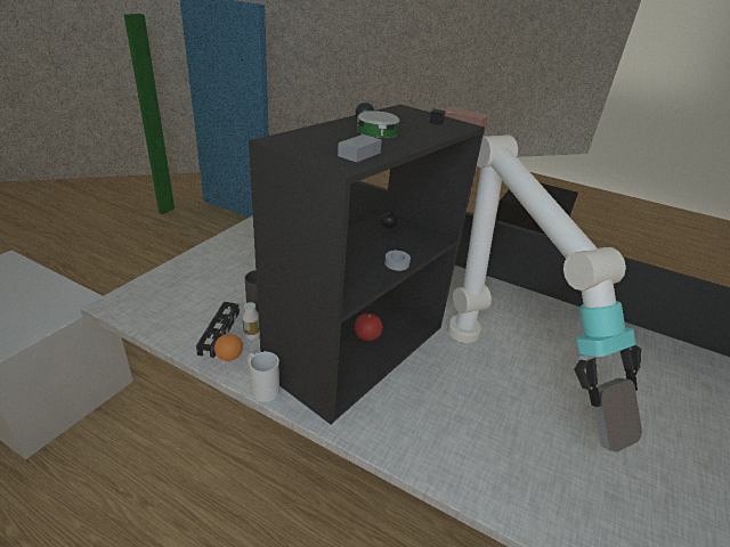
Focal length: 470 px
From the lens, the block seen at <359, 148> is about 31.7 in away.
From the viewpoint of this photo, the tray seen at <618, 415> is 35.2 in away.
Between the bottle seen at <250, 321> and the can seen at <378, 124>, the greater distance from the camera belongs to the bottle.
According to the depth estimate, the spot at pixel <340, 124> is 39.2 in from the camera.
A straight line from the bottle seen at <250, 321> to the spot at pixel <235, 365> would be 4.7 in long.
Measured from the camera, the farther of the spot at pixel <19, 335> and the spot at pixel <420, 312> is the spot at pixel <19, 335>.
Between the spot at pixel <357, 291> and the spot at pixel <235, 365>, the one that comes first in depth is the spot at pixel <357, 291>.
